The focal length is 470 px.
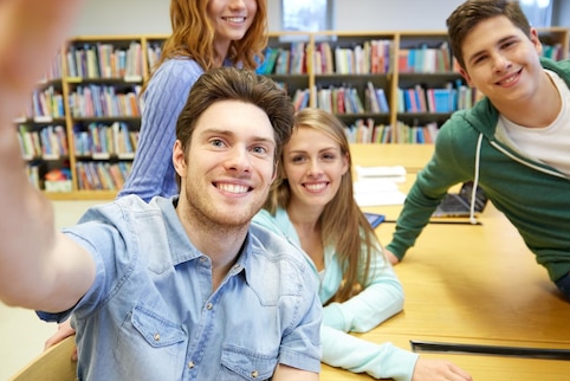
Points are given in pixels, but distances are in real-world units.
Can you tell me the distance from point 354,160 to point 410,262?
142cm

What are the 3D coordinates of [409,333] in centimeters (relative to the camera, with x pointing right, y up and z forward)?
(31, -35, 120)

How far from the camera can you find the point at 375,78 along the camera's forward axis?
4.80 m

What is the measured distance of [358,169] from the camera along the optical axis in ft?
8.71

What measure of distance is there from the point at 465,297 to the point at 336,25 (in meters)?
3.89

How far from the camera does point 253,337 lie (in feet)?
2.95

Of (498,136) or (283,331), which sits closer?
(283,331)

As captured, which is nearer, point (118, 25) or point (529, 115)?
point (529, 115)

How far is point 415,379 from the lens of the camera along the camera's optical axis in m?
0.97

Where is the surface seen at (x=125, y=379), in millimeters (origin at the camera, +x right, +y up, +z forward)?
(-274, -323, 810)

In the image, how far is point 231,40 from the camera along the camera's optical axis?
1385 mm

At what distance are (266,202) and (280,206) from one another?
0.05 metres

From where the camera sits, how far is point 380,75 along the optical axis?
15.5 ft

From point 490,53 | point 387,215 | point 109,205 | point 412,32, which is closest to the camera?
point 109,205

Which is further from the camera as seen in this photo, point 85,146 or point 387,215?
point 85,146

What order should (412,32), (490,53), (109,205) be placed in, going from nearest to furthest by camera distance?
(109,205)
(490,53)
(412,32)

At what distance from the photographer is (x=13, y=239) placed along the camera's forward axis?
334mm

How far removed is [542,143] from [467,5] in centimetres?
45

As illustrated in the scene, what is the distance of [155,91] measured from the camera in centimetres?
113

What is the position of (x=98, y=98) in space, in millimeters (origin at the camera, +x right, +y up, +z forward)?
(-1878, 924, 4610)

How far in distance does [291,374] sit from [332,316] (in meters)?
0.31

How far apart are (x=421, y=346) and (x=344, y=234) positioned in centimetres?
40

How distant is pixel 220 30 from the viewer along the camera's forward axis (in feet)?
4.18
